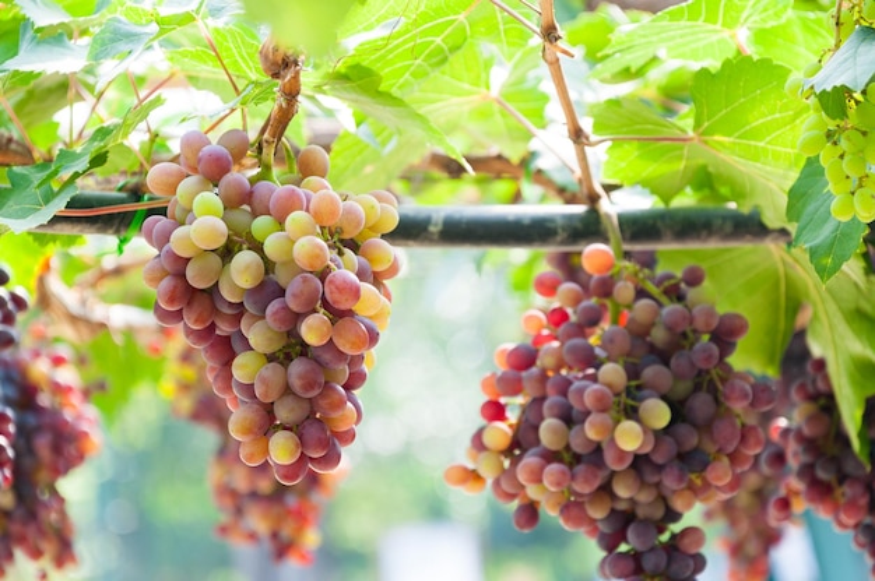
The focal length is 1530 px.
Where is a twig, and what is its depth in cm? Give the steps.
Position in the image: (283, 102)
Endpoints: (269, 179), (284, 50)
Apparent span = √((284 − 269)² + (179 − 50)²) = 130 px
Actual span ≈ 8.0 cm
Distance = focal length × actual span ÷ apparent span = 1530 × 8.0 ÷ 130 = 94.2 cm
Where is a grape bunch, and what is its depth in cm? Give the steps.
Position in the image: (274, 295)
Endpoints: (224, 136), (327, 471)
Apparent span = √((327 − 224)² + (471 − 136)²) = 350 px
Actual span ≈ 21.1 cm
Distance = focal length × actual span ÷ apparent span = 1530 × 21.1 ÷ 350 = 92.2 cm
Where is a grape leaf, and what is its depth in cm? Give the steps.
Position in the image: (714, 138)
Endpoints: (597, 133), (798, 133)
Apparent span = 798 − 597 = 201 px
Actual span ≈ 15.6 cm
Distance = focal length × actual span ÷ apparent span = 1530 × 15.6 ÷ 201 = 118.7 cm
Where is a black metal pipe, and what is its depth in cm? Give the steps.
Position in the image: (510, 225)
Endpoints: (52, 219), (784, 231)
Apparent span = √((784 − 52)² + (231 − 219)²) = 732 px
Actual span ≈ 57.3 cm
Distance = focal length × actual span ÷ apparent span = 1530 × 57.3 ÷ 732 = 119.8 cm
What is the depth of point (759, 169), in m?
1.187
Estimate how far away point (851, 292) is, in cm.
117.5
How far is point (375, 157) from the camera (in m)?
1.300
